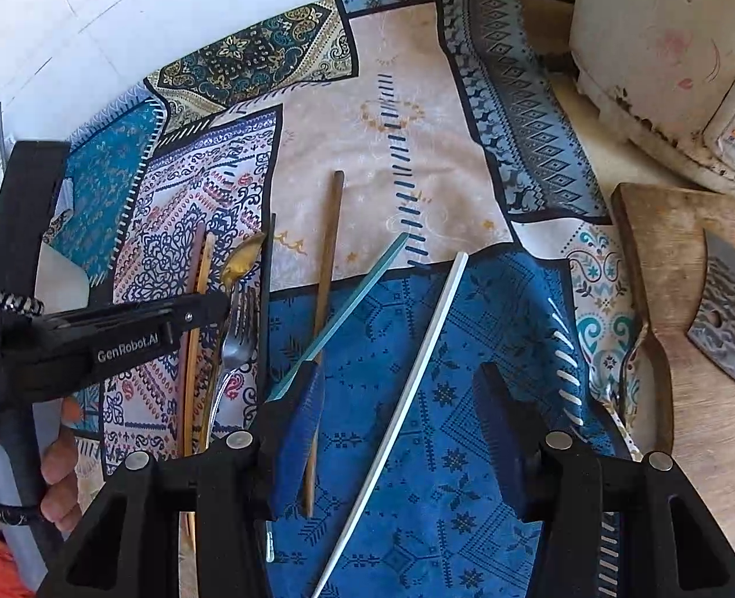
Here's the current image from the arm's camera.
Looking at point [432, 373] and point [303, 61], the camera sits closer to point [432, 373].
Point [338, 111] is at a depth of twenty-eight centimetres.
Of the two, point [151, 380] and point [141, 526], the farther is point [151, 380].
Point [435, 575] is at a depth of fifteen centimetres.
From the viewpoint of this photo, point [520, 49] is twenty-three centimetres away.
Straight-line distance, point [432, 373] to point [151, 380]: twenty-one centimetres.
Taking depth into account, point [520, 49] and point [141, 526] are thirty-five centimetres apart.
